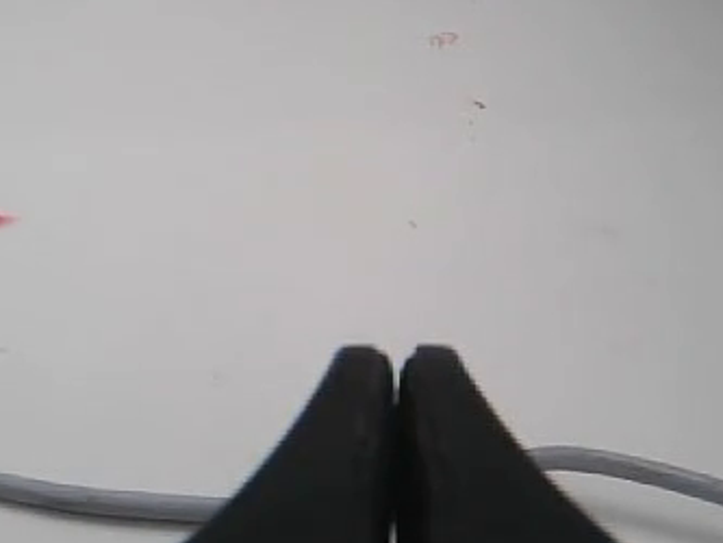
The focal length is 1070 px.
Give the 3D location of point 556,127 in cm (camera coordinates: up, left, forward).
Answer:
(6.6, -9.0, 48.6)

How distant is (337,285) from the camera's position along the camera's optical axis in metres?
0.404

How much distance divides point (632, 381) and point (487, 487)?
0.292m

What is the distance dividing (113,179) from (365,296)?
0.132 metres

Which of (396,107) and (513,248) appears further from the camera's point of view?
(396,107)

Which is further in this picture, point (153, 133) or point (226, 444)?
point (153, 133)

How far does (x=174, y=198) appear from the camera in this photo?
447mm

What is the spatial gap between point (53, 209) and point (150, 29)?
0.160m

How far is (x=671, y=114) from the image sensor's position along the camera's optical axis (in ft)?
1.624

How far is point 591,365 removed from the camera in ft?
1.217

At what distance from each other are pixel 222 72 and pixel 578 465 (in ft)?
0.925

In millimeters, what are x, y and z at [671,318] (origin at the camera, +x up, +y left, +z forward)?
(-17, -112, 389)

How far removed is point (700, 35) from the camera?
0.552 meters

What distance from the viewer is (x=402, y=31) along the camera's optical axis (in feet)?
1.836

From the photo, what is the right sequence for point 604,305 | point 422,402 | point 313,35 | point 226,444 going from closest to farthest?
point 422,402 → point 226,444 → point 604,305 → point 313,35

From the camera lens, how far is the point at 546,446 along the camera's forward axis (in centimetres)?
34.5

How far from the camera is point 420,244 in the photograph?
1.388 ft

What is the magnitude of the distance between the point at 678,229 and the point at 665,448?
0.116 m

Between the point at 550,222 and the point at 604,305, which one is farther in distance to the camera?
the point at 550,222

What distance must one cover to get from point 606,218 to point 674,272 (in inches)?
1.54

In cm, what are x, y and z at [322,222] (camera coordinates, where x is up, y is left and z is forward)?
(2.0, 1.6, 43.5)

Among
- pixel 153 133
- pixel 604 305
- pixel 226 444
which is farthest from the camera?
pixel 153 133

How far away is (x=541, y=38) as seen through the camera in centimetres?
55.4
